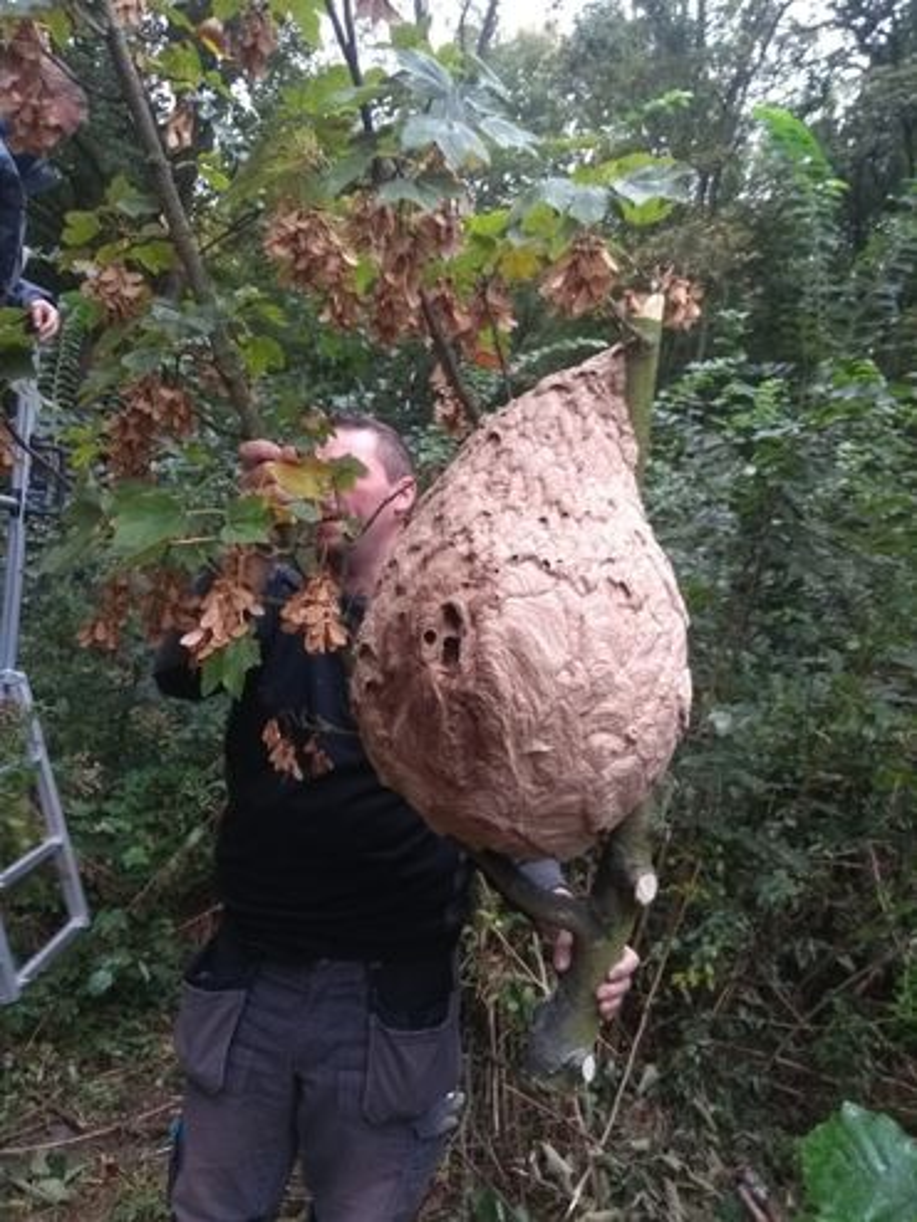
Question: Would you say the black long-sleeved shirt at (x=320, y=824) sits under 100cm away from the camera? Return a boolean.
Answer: false

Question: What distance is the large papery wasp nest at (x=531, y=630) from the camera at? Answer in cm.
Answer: 198cm

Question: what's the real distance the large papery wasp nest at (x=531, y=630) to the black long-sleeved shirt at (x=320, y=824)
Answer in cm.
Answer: 80cm

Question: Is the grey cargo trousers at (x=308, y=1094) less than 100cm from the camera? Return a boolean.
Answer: false

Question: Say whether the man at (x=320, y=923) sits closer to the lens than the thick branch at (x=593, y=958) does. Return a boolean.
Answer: false

